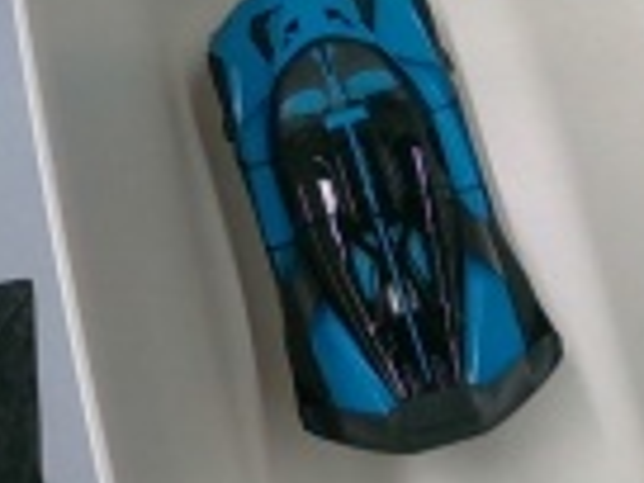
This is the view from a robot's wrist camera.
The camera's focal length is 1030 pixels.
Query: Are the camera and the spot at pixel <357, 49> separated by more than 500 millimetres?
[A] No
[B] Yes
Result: [A] No
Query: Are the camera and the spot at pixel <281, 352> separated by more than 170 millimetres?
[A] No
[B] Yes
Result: [B] Yes
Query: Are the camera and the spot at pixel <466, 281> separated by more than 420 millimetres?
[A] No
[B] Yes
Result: [A] No
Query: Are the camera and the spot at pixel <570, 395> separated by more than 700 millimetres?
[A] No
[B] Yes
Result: [A] No
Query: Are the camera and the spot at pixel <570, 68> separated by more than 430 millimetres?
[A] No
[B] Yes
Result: [A] No
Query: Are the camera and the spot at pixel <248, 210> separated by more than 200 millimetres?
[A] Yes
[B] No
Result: [A] Yes
